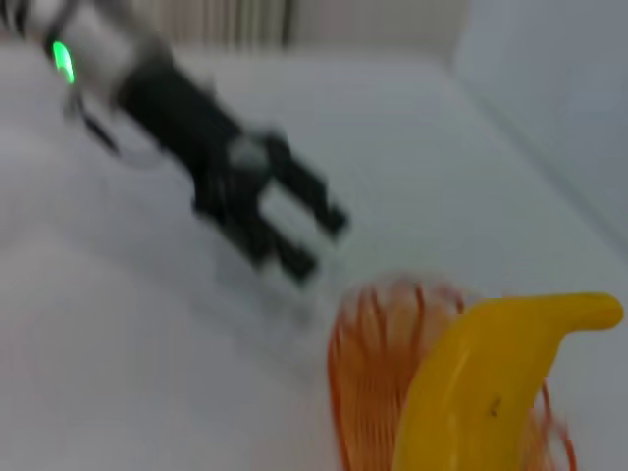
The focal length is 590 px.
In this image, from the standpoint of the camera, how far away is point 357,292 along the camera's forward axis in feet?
1.412

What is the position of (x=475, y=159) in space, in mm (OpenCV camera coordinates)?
(158, -79, 607)

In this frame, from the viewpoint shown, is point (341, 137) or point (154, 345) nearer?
point (154, 345)

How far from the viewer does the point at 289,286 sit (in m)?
0.422

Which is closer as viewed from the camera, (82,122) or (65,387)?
(65,387)

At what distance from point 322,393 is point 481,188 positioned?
0.294 meters

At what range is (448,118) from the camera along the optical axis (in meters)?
0.664

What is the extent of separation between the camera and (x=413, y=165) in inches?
22.71

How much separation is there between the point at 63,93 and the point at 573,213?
490 mm

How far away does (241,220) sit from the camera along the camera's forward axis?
0.338 metres

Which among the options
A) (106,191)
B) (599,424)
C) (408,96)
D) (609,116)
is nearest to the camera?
(599,424)

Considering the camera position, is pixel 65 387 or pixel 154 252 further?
pixel 154 252

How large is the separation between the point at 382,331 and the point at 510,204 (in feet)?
0.733

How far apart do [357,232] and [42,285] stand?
0.233 meters

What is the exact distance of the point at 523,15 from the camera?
64.9 centimetres

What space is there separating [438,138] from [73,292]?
396 mm

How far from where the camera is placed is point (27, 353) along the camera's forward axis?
1.125ft

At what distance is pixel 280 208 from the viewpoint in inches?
19.19

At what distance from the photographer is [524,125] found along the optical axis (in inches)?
25.61

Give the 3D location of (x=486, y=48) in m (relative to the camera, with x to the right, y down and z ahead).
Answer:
(0.197, -0.223, 0.710)

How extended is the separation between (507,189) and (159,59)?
1.176 feet

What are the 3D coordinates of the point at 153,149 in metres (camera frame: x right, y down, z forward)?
(-0.144, -0.075, 0.516)

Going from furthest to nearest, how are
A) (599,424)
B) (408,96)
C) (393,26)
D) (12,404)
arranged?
(393,26)
(408,96)
(599,424)
(12,404)
